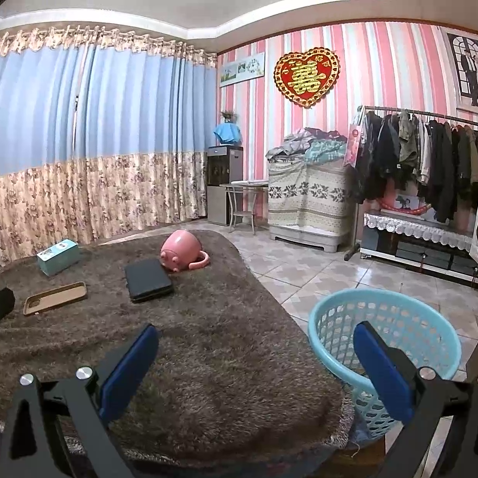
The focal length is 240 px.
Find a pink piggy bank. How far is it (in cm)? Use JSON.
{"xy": [181, 250], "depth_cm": 46.7}
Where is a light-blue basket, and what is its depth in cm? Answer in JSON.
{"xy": [409, 325], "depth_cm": 36.6}
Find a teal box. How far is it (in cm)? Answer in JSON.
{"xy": [61, 255], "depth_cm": 44.2}
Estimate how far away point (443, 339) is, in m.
0.281
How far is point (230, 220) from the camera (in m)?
2.987
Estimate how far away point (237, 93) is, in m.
2.711
